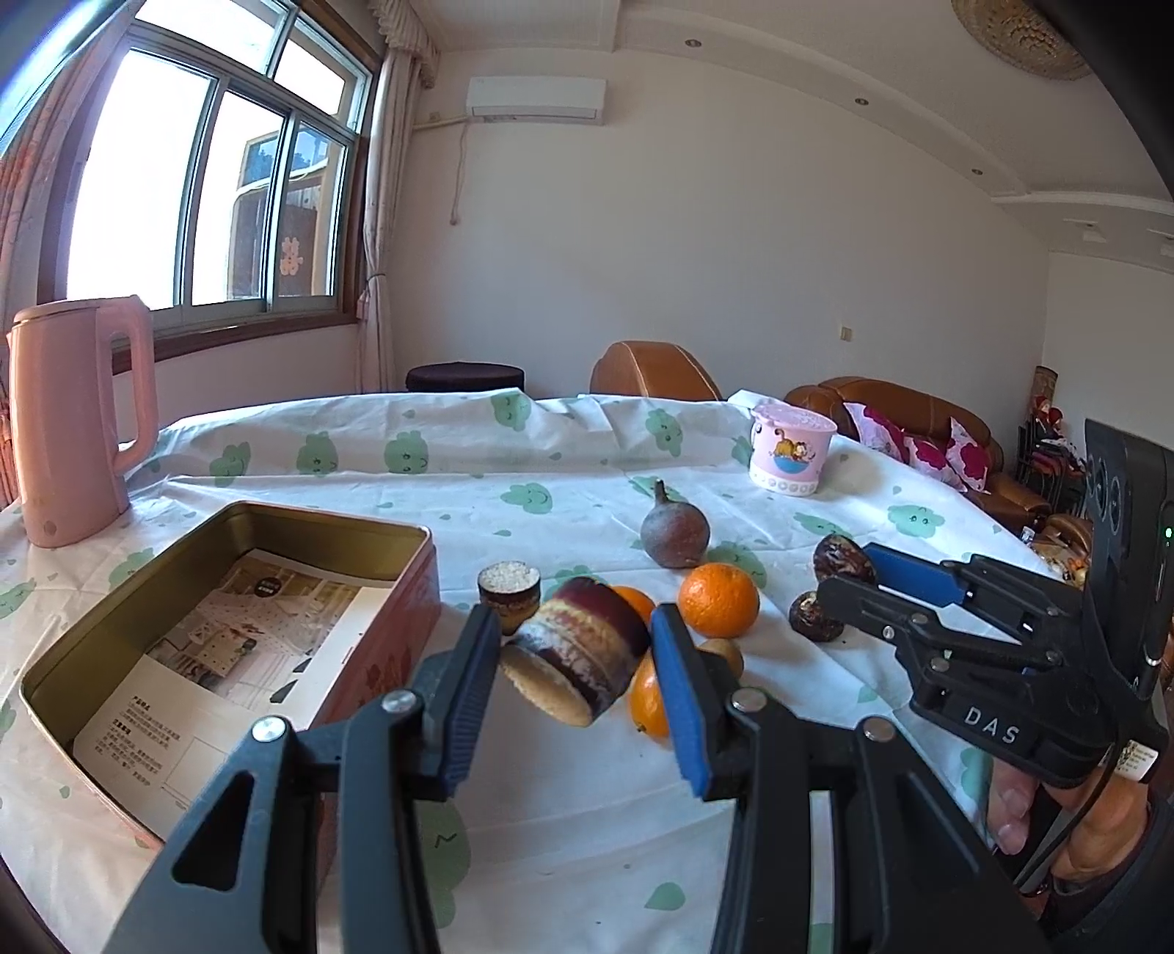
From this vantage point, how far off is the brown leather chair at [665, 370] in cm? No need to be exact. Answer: Depth: 145 cm.
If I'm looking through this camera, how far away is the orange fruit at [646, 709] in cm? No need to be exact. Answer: About 17 cm from the camera.
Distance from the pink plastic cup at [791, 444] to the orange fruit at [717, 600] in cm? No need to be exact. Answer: About 29 cm apart.
